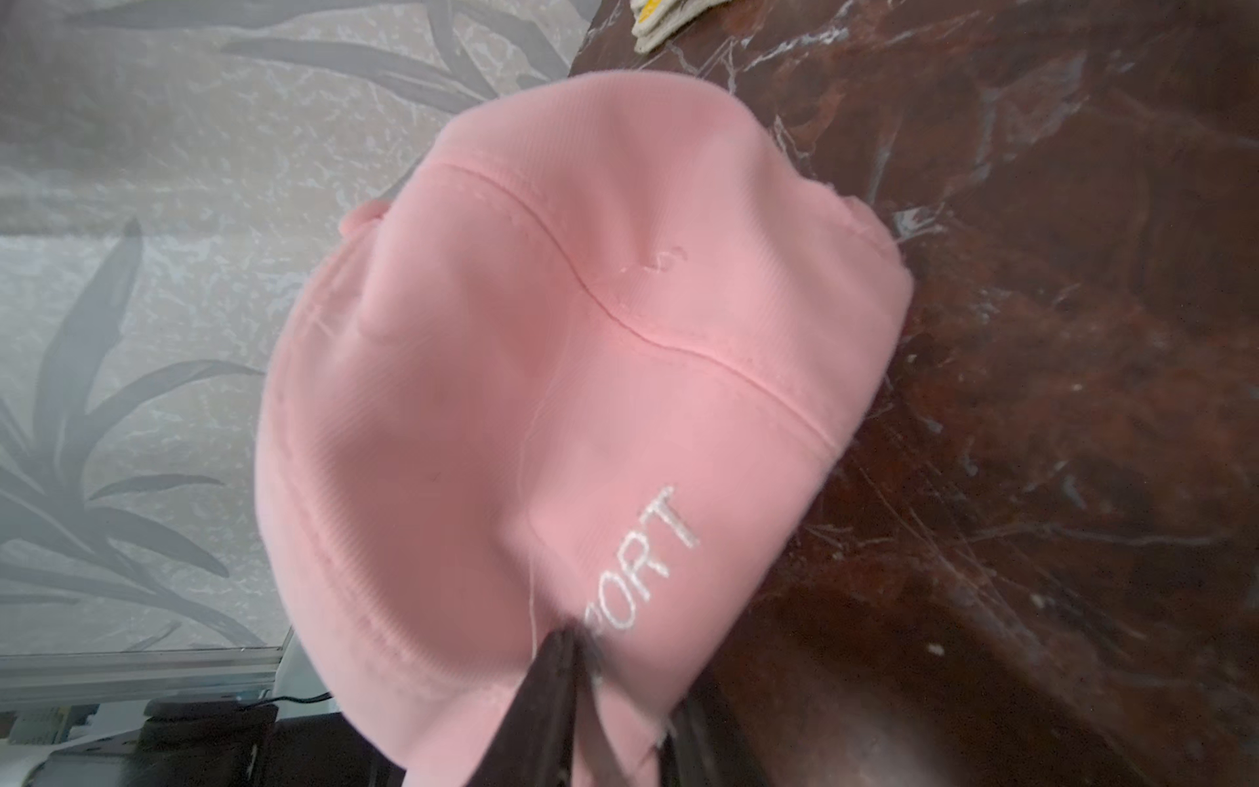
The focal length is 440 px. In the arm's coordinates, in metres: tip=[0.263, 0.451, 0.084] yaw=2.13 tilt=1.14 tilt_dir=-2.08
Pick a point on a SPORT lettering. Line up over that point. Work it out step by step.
SPORT lettering: pixel (644, 557)
Going straight down, the gripper lands at: (786, 644)
Offset right in the picture ≈ 0.015 m (measured parallel to the ground, though from here the point appears left of the landing spot)
Offset up in the picture ≈ 0.015 m
Picture right, in the arm's axes = (cos(yaw), sin(yaw)) = (cos(2.13), sin(2.13)) = (-0.531, 0.848)
Picture up, in the arm's axes = (-sin(yaw), cos(yaw)) = (-0.848, -0.531)
Move = offset right × picture right + offset up × picture up = 0.015 × (-0.531, 0.848) + 0.015 × (-0.848, -0.531) = (-0.021, 0.005) m
Target = tip + move = (0.263, 0.451) + (-0.021, 0.005) = (0.242, 0.456) m
Length of the move = √((-0.021)² + 0.005²) = 0.022 m
Lined up already (within 0.02 m)? 0.022 ≥ 0.02, so no
